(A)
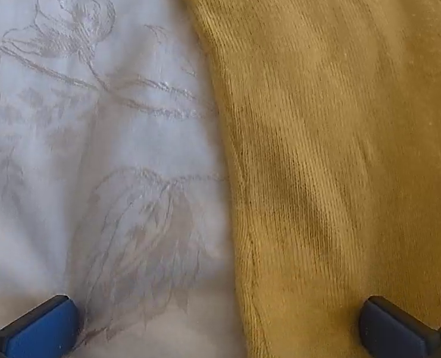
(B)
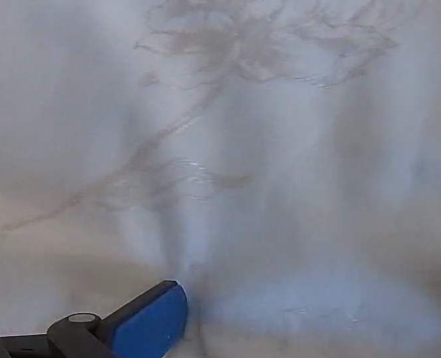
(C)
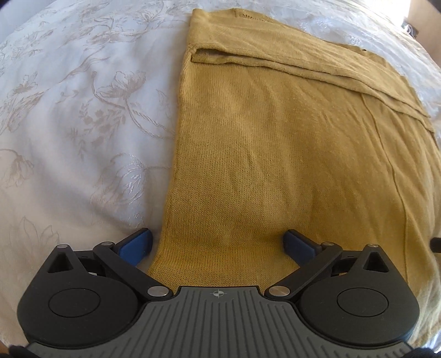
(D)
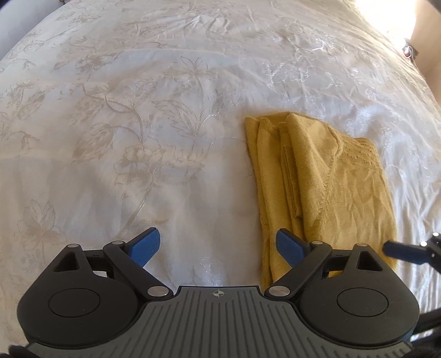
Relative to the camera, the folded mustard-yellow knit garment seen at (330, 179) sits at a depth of 21.2 cm.
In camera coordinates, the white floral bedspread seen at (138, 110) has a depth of 21.9 cm.
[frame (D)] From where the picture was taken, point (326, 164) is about 21.7 cm away.
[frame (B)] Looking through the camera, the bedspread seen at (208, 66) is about 16.5 cm away.
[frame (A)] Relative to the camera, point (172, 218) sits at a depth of 13.1 cm.
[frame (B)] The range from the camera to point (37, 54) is 18.2 cm.
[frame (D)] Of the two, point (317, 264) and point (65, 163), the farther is point (65, 163).
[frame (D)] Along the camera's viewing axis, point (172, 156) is 20.9 cm out.
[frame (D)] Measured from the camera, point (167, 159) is 20.6 cm away.
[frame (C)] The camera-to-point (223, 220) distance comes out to 11.6 cm.
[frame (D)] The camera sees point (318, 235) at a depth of 18.3 cm.
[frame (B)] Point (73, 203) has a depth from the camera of 15.2 cm.
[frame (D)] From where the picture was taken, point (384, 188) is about 22.8 cm away.
